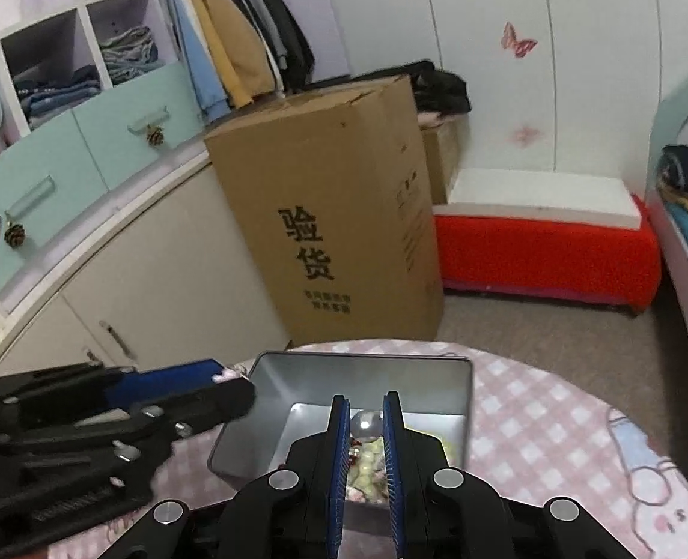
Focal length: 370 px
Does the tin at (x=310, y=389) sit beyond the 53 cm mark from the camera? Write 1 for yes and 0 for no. 0
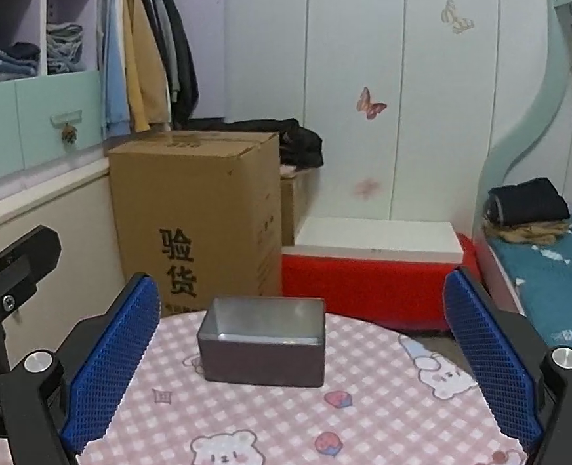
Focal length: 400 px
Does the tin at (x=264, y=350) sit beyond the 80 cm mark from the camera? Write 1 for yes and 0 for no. 0
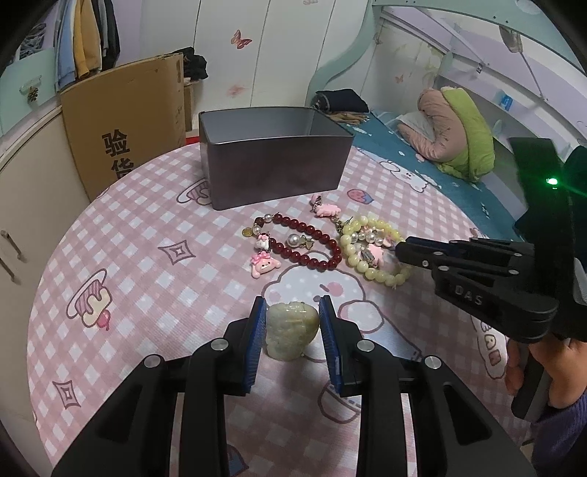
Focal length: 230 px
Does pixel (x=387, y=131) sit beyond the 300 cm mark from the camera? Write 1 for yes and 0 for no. 0
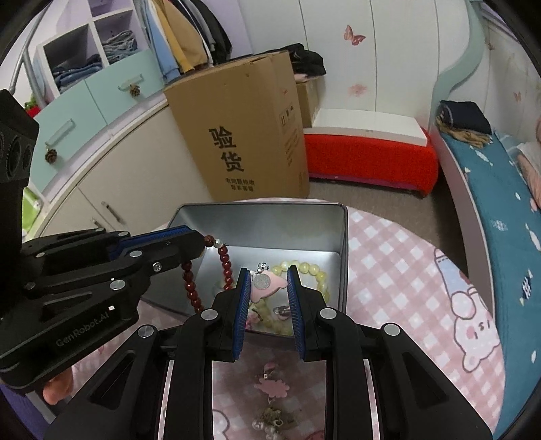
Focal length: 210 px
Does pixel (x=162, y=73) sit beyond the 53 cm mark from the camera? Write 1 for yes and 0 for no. 1
